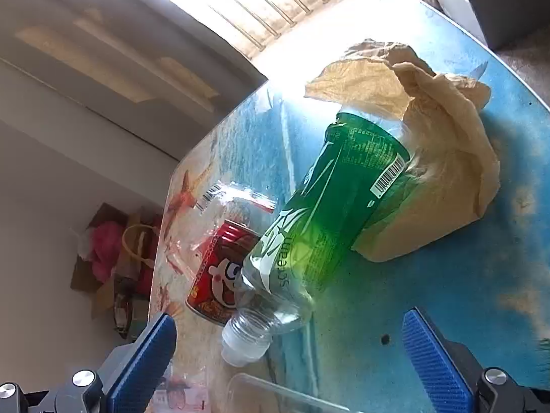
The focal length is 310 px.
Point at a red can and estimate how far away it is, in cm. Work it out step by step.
Location: (210, 298)
Edges: (205, 318), (241, 224)
Apparent span = √((241 − 205)² + (318 − 224)²) = 101 px
Physical span ≈ 9.5 cm
Distance from the camera = focal length × physical span / apparent span = 310 × 9.5 / 101 = 29.2 cm
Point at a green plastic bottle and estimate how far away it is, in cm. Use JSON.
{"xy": [361, 158], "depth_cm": 21.5}
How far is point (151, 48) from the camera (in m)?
0.95
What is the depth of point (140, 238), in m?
1.22
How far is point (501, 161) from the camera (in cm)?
18.5
